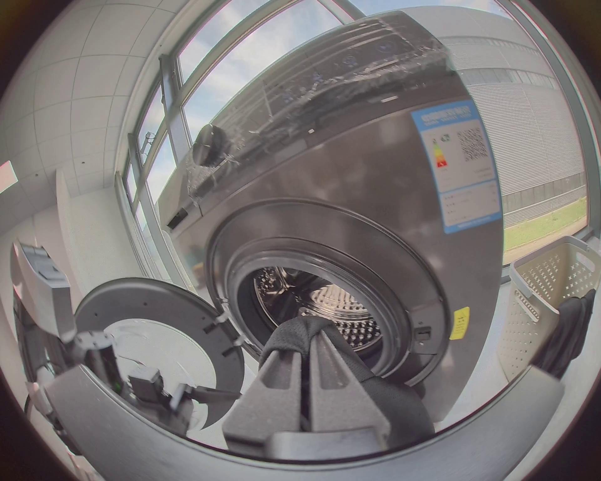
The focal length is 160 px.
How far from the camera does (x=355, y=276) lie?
7.23 inches

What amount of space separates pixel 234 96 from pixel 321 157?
152mm

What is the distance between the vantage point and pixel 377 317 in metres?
0.187

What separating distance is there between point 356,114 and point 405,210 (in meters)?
0.097

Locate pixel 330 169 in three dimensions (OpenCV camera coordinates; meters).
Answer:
(0.028, -0.067, 0.147)

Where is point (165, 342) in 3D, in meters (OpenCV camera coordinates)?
(-0.293, 0.223, 0.249)

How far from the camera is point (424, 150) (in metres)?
0.106

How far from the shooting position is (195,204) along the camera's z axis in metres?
0.248

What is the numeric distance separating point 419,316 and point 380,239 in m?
0.117

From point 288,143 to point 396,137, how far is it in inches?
4.08

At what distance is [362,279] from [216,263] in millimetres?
264

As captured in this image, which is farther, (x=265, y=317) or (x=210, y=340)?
(x=265, y=317)

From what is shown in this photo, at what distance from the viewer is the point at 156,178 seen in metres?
1.678

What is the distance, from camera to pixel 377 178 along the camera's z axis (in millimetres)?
132

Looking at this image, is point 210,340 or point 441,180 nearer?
point 441,180

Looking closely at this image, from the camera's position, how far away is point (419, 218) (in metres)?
0.128

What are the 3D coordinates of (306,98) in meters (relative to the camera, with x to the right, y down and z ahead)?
(0.005, -0.132, 0.122)

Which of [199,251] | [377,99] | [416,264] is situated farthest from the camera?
[199,251]

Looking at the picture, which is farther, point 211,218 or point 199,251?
point 199,251

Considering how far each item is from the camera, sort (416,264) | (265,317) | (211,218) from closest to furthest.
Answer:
(416,264), (211,218), (265,317)

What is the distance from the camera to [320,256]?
19.4 centimetres

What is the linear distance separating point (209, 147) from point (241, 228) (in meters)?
0.122

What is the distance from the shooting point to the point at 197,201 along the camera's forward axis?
24.3 centimetres
